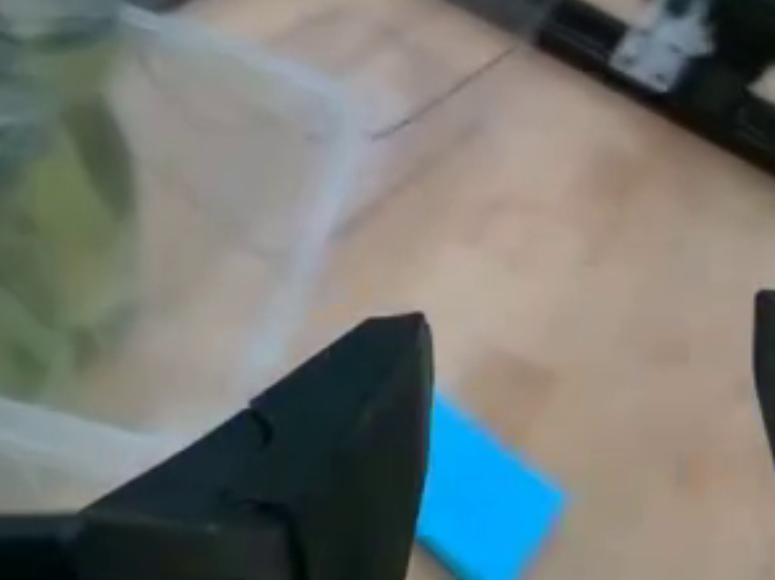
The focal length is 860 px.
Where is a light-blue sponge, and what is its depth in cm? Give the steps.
Pixel: (488, 499)
Edge pixels: (430, 549), (507, 452)
Apparent size = √((507 - 430)² + (549 - 452)²) = 124 px
True size ≈ 6.0 cm
Depth = focal length × true size / apparent size = 860 × 6.0 / 124 = 41.6 cm
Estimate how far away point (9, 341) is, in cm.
29.1
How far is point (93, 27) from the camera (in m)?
0.28
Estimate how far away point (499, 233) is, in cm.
54.5
